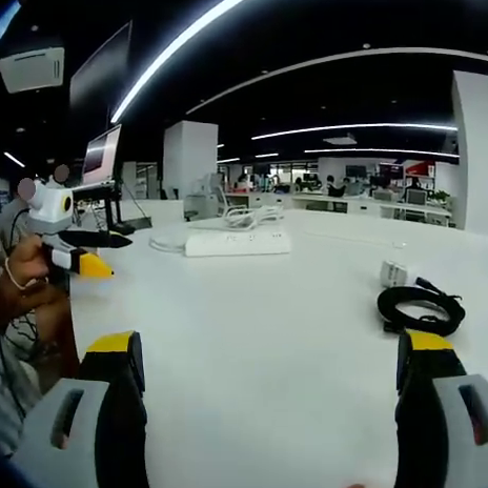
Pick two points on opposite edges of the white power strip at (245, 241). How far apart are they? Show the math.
Physical size ~ 19.9 cm
Edge pixels: (186, 244), (289, 239)
Size in pixels = sqrt((289 - 186)**2 + (244 - 239)**2) = 103 px
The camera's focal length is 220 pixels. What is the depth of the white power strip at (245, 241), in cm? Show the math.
Depth = focal length * physical size / size in pixels = 220 * 19.9 / 103 = 42.5 cm
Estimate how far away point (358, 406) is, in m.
0.10
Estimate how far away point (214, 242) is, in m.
0.41
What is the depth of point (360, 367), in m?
0.14
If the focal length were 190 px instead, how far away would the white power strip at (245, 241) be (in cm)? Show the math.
Depth = focal length * physical size / size in pixels = 190 * 19.9 / 103 = 36.7 cm
